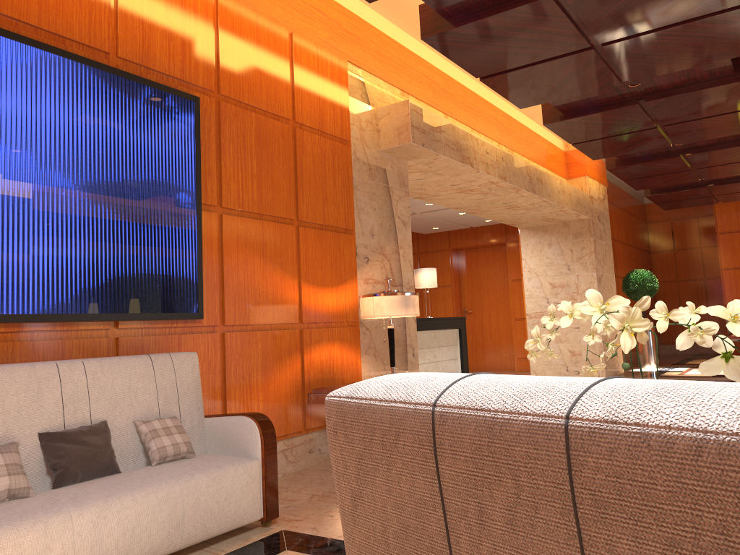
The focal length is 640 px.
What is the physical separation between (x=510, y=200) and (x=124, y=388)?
682 cm

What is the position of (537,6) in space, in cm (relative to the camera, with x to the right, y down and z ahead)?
(121, -178, 464)

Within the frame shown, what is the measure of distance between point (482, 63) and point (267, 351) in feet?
10.2

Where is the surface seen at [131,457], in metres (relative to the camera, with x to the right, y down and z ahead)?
(-1.19, 1.02, 3.19)

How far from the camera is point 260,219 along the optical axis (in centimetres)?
468

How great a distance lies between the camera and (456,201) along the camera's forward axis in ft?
29.4

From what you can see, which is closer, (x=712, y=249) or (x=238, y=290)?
(x=238, y=290)

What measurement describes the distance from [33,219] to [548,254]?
378 inches

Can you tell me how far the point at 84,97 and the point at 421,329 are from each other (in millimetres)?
6781

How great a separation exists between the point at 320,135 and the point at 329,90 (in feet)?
1.44

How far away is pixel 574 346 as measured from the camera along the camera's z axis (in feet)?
36.4

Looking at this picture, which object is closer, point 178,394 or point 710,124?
point 178,394

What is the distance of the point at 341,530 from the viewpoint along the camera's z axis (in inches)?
129

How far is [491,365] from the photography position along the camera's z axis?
13704mm

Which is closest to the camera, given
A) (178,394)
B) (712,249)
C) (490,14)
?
(178,394)

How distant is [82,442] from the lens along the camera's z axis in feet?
9.59

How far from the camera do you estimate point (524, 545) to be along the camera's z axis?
51cm

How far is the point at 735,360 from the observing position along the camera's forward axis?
1964 mm

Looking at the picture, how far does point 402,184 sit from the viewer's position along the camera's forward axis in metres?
6.50

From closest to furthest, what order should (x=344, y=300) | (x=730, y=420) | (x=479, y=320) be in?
(x=730, y=420) < (x=344, y=300) < (x=479, y=320)

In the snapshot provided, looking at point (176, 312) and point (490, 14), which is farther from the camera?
point (490, 14)

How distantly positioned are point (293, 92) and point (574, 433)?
4948mm

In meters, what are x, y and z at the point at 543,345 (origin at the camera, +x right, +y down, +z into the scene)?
(0.56, 0.30, 2.06)
